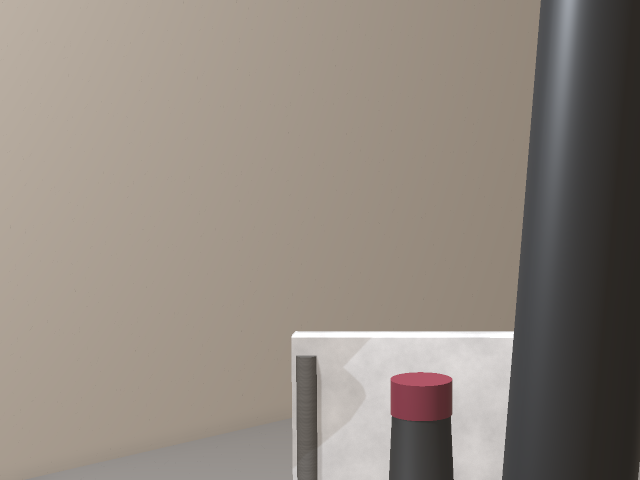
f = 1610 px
> Find the difference in distance from the camera, the surface at x=336, y=134 versus the surface at x=593, y=242. [metres] Leave out the unit.
4.55
> I'm wondering how far the surface at x=556, y=73 is from the surface at x=297, y=362. [metres] Leave out the unit.
1.61
> Is the surface at x=615, y=145 nearer than 1.1 m to the camera or not?
Yes
> How far does the camera sit from the surface at x=297, y=362? [metres] Leave out the unit.
2.16
> Depth check: is the surface at x=489, y=96 in front of the surface at x=556, y=73 from the camera's point of view?
No
> How far back from the lens is the surface at x=383, y=413? [metres] Leave out the unit.
2.17
> What distance is there between the surface at x=336, y=134 and the surface at x=489, y=96? [metres] Leave out the unit.
0.73
